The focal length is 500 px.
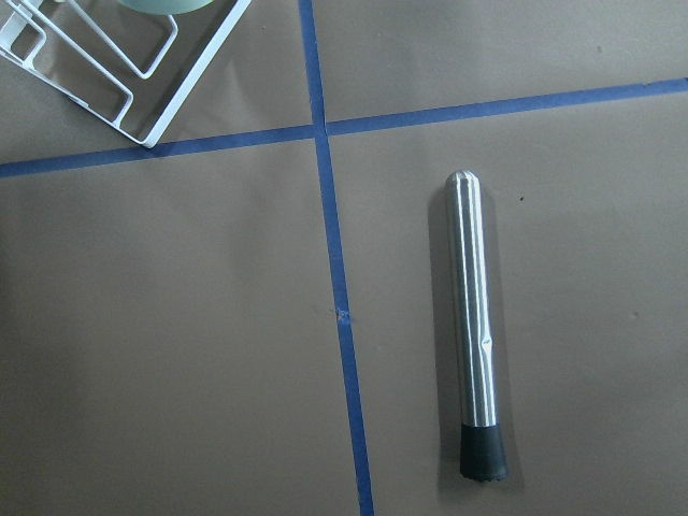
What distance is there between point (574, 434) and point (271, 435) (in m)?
0.21

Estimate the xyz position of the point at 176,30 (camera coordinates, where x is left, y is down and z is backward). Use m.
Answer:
(0.120, -0.164, -0.356)

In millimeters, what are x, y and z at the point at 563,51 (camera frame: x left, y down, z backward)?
(-157, -150, -357)

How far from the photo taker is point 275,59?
1.177ft

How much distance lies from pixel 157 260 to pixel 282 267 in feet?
0.29

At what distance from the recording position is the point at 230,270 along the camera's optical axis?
35.8 cm

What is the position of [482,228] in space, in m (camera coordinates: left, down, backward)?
(-0.097, -0.023, -0.352)

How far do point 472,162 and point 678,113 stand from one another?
5.97 inches

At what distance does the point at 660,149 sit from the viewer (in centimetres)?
35.5

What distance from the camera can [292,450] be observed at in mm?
356

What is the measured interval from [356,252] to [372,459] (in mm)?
148

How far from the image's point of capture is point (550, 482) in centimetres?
35.4

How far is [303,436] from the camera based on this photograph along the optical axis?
356mm

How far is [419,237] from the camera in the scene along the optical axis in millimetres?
357

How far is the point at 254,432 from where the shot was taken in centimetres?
35.6

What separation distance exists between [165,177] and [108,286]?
0.289 ft

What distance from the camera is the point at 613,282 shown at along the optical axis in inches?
13.96

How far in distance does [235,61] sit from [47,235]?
184mm
